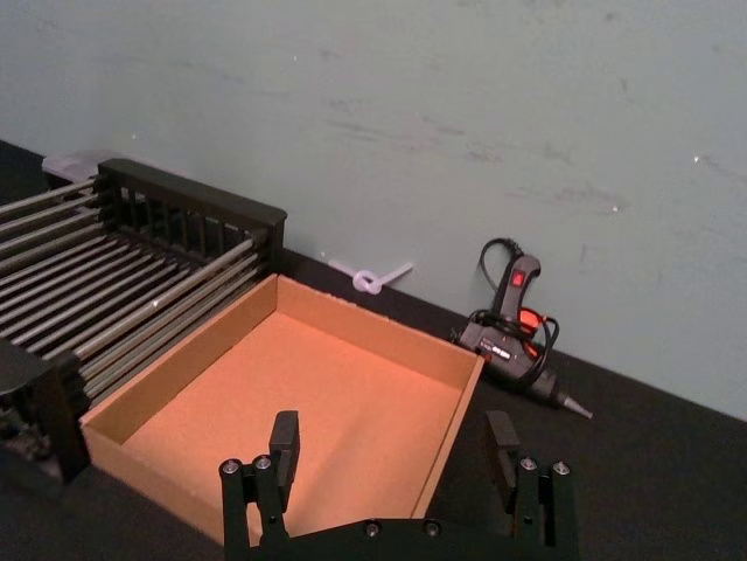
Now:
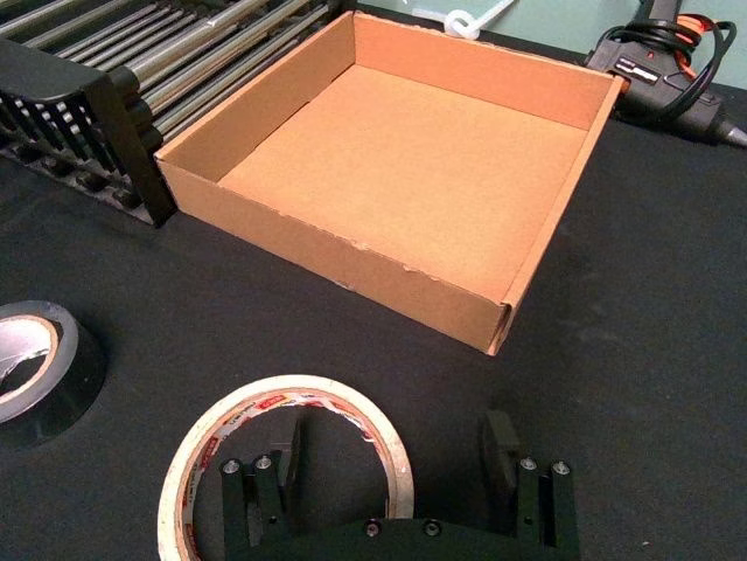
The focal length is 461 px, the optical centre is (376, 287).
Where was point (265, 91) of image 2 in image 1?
[193, 348]
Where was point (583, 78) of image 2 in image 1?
[456, 354]
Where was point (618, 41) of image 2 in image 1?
[480, 324]
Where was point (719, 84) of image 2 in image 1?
[559, 351]
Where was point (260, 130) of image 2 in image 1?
[183, 379]
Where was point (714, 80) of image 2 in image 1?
[556, 347]
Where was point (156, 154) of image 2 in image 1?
[81, 420]
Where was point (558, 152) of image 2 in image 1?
[438, 411]
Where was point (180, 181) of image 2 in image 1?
[99, 444]
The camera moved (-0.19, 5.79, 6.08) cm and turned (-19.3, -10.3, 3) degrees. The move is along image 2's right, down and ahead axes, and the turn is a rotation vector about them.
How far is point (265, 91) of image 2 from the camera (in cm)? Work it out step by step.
Match in image 1: (193, 348)
Lens distortion: small
Corrected for the turn = (193, 348) rotated by (19.3, 10.3, -3) degrees = (282, 199)
Disparity in y = 199 − 91 = 108 px
Pixels from centre = 199 − 287 = -88 px
Depth = (focal length × move down − pixels from centre × move ahead) / disparity = (461 × 5.79 − (-88) × 6.08) / 108 = (2669.19 − (-535.04)) / 108 = 3204.23 / 108 = 29.7 cm
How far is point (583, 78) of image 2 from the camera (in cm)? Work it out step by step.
Match in image 1: (456, 354)
Lens distortion: small
Corrected for the turn = (456, 354) rotated by (19.3, 10.3, -3) degrees = (547, 189)
Disparity in y = 189 − 78 = 111 px
Pixels from centre = 189 − 287 = -98 px
Depth = (focal length × move down − pixels from centre × move ahead) / disparity = (461 × 5.79 − (-98) × 6.08) / 111 = (2669.19 − (-595.84)) / 111 = 3265.03 / 111 = 29.4 cm
